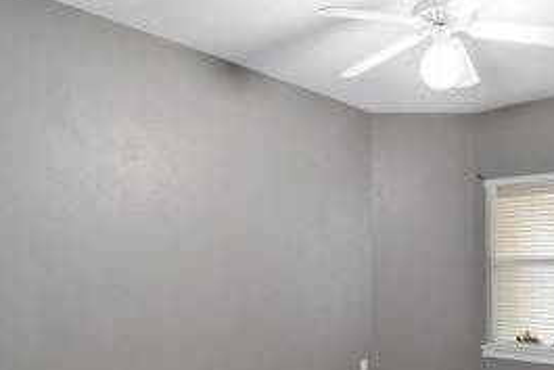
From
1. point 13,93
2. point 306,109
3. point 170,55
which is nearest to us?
point 13,93

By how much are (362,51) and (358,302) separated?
6.89ft

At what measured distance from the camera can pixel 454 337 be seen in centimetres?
476

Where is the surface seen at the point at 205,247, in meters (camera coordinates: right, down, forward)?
(-0.43, 0.42, 3.91)

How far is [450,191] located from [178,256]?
2.44 meters

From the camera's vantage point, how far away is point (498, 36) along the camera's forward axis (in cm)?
264

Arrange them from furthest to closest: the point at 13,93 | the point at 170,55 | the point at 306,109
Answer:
1. the point at 306,109
2. the point at 170,55
3. the point at 13,93

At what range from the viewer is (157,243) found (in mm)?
3679

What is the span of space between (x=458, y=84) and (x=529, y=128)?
2.02m

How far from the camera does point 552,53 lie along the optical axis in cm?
362

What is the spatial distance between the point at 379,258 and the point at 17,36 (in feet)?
9.88

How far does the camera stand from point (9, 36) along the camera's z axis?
129 inches

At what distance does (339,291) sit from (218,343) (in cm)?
123

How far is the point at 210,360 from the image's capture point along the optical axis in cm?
381

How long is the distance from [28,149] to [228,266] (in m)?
1.38

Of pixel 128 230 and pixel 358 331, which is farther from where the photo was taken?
pixel 358 331

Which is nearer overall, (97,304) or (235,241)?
(97,304)

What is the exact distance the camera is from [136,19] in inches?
142

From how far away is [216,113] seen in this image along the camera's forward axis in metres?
4.07

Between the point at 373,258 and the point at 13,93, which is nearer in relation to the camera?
the point at 13,93

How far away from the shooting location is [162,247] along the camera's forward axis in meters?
3.69

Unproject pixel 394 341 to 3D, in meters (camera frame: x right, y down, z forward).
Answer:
(1.01, 1.35, 4.83)

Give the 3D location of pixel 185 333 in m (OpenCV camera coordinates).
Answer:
(-0.55, 0.94, 3.72)
